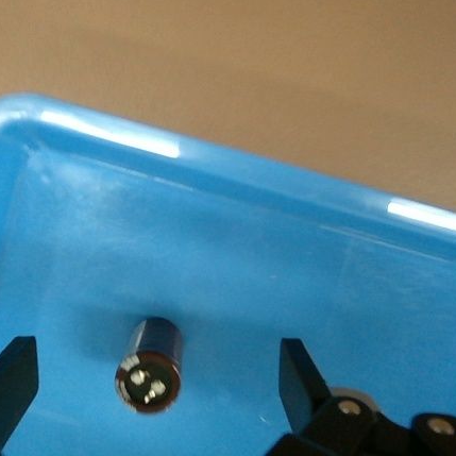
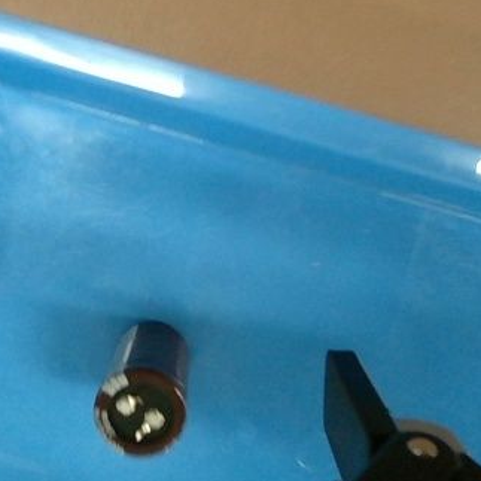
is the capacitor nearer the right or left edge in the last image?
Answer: left
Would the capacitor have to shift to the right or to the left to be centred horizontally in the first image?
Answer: right
